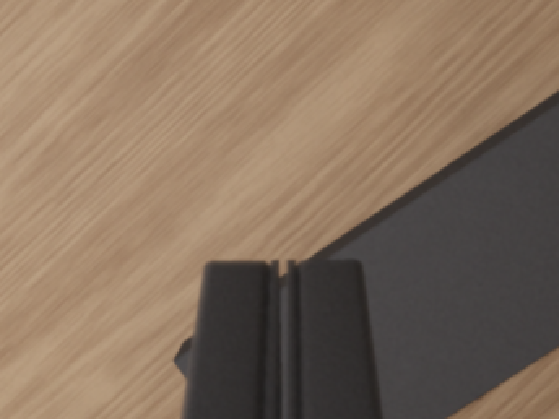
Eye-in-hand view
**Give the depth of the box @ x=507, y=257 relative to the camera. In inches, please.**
14

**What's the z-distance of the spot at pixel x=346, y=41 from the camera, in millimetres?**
378

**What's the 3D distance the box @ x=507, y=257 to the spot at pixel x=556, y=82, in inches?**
3

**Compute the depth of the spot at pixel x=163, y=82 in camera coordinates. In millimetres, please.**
385

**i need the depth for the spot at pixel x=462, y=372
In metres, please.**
0.37

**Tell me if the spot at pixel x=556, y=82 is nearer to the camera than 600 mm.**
Yes.

